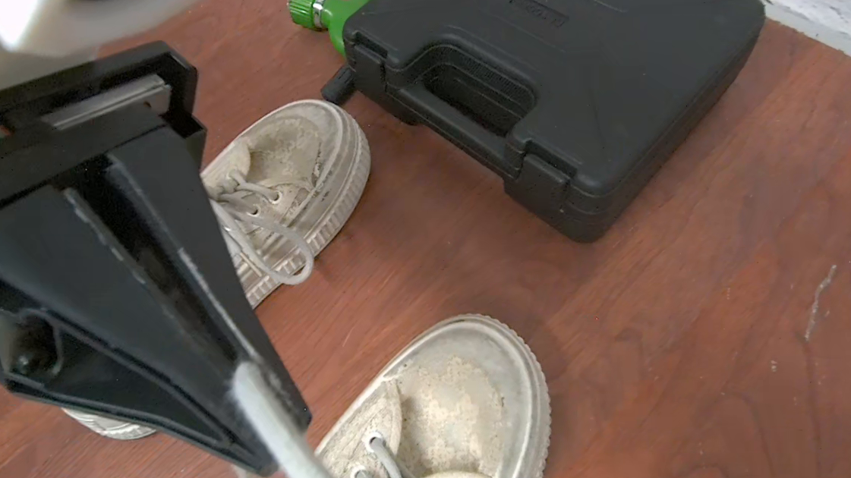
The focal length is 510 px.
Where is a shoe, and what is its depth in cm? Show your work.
Pixel: (285, 181)
Opposite edges: (256, 122), (322, 248)
Span in the image = sqrt((322 - 256)^2 + (248 - 122)^2) = 142 px
Physical span: about 9.4 cm
Depth = focal length * physical span / span in the image = 510 * 9.4 / 142 = 33.8 cm
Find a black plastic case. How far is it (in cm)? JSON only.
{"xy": [562, 51], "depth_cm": 32.8}
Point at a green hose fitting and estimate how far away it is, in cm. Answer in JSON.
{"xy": [319, 11], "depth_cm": 45.4}
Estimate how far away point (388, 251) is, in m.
0.346
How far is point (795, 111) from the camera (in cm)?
35.2
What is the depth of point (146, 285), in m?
0.112
